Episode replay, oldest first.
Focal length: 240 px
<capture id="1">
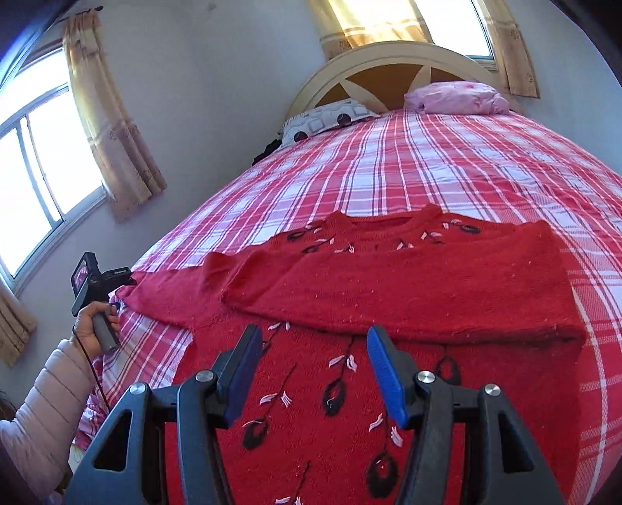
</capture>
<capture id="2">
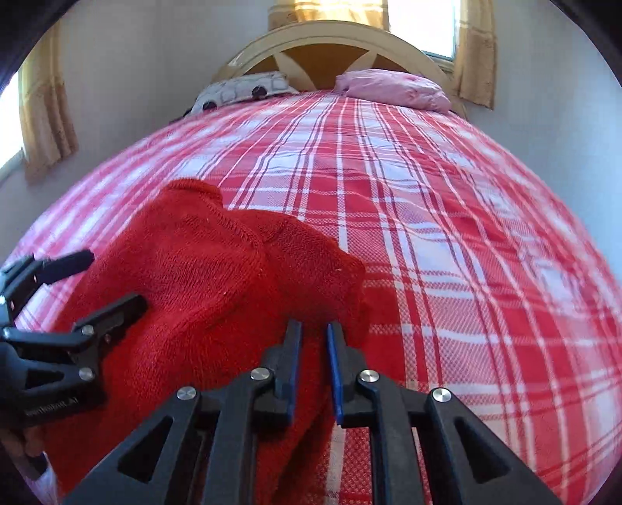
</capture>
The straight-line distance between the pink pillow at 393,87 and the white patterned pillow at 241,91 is 76 cm.
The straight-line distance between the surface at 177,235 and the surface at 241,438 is 14 cm.
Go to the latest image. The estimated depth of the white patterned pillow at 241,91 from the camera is 96 cm.
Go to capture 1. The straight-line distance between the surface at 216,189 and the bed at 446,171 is 177 cm.
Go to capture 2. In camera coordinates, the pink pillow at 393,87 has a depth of 83 cm.
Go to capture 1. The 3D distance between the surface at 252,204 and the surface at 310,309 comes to 43 cm.
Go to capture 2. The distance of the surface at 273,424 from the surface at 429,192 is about 29 cm.
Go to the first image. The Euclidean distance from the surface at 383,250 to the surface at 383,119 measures 114 cm.
